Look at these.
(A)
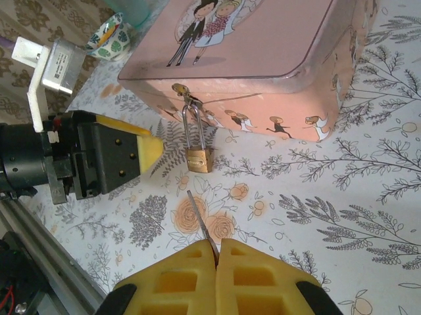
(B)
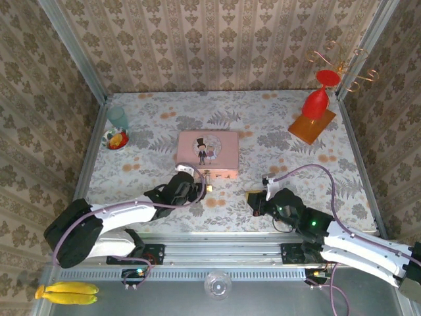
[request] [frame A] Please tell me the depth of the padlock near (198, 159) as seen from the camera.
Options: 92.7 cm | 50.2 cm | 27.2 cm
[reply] 27.2 cm
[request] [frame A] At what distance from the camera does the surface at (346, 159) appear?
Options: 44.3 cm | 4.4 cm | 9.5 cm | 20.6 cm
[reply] 20.6 cm
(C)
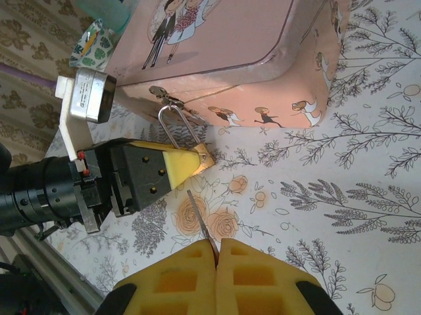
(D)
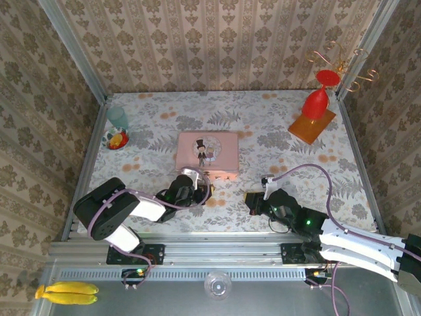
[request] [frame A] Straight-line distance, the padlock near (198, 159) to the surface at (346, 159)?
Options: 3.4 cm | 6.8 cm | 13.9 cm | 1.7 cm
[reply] 13.9 cm
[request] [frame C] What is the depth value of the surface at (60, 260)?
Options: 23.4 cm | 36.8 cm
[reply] 36.8 cm
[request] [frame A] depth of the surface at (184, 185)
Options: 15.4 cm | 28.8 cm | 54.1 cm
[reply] 28.8 cm
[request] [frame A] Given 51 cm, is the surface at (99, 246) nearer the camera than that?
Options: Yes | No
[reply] Yes
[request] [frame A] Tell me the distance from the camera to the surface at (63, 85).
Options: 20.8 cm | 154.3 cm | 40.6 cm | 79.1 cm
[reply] 20.8 cm
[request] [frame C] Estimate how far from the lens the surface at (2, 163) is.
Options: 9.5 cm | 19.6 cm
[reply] 19.6 cm
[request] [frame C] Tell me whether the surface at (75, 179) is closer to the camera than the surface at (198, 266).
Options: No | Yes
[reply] No
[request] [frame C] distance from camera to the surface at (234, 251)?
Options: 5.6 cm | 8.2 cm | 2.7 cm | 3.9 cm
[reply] 8.2 cm
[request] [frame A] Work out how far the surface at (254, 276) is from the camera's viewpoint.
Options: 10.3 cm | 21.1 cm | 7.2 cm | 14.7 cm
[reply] 7.2 cm
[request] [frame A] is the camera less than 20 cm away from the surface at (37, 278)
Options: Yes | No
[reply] No
